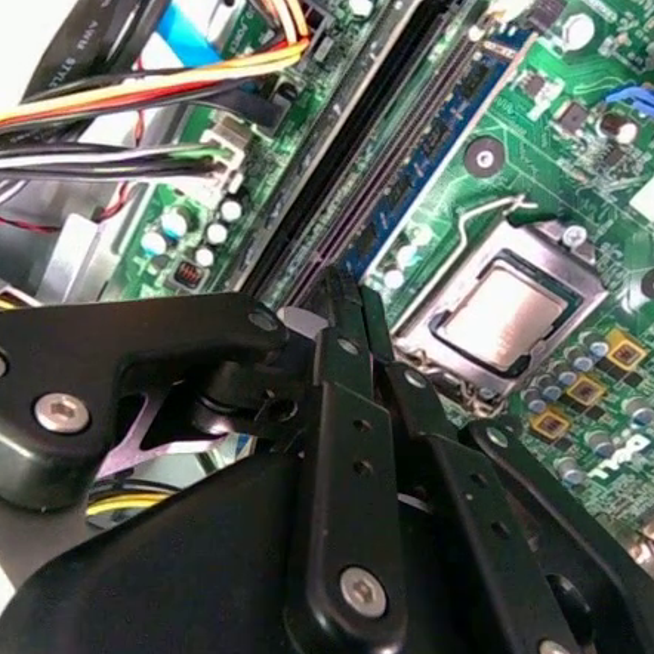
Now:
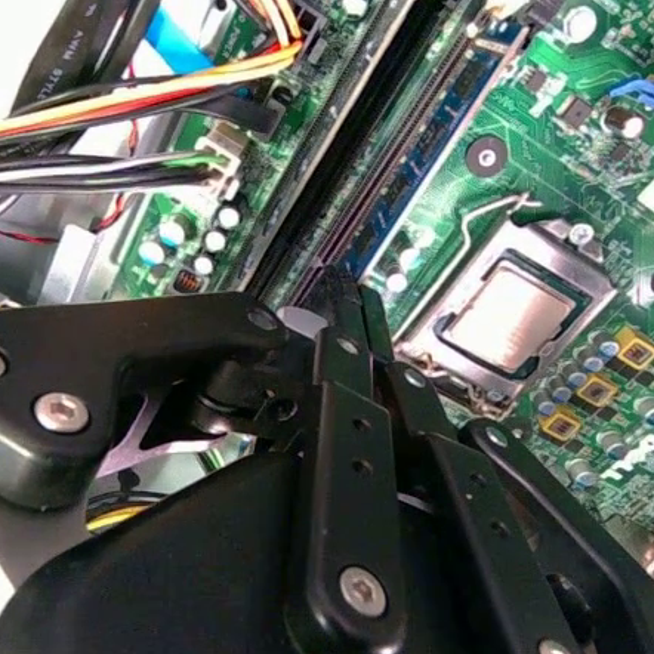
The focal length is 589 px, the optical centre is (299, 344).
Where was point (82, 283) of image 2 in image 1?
[82, 272]
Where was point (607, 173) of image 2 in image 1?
[601, 177]
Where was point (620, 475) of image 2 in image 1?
[606, 474]
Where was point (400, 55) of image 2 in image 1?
[403, 56]
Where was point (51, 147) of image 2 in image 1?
[60, 134]
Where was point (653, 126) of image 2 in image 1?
[646, 132]
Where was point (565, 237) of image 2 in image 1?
[559, 239]
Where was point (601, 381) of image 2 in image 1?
[590, 380]
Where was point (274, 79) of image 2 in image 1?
[279, 75]
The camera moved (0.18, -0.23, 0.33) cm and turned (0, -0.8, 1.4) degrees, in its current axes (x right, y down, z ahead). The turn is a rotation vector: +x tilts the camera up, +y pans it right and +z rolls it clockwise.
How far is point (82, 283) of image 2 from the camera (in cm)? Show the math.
Same point in image 1: (82, 272)
Lens distortion: small
Without the rotation = (82, 272) rotated by (0, 0.8, -1.4) degrees = (90, 278)
Disparity in x = 90 - 82 = 8 px, too small to triangulate
Depth ≈ 20.6 cm
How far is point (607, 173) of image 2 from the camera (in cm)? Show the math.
Same point in image 1: (601, 177)
Lens distortion: small
Without the rotation = (601, 177) rotated by (0, 0.8, -1.4) degrees = (607, 168)
Disparity in y = 168 - 173 = -5 px, too small to triangulate
Depth ≈ 16.9 cm
